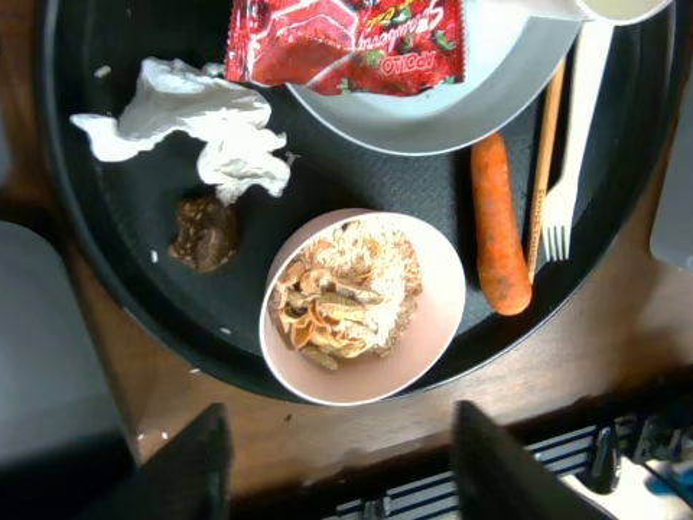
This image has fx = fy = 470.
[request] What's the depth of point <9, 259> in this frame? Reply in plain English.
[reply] The range from the camera to point <9, 259> is 23.3 cm.
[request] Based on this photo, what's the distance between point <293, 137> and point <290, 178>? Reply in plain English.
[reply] Taking depth into account, point <293, 137> and point <290, 178> are 2.2 cm apart.
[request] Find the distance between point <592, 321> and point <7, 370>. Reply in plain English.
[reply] As the crow flies, point <592, 321> to point <7, 370> is 42.1 cm.
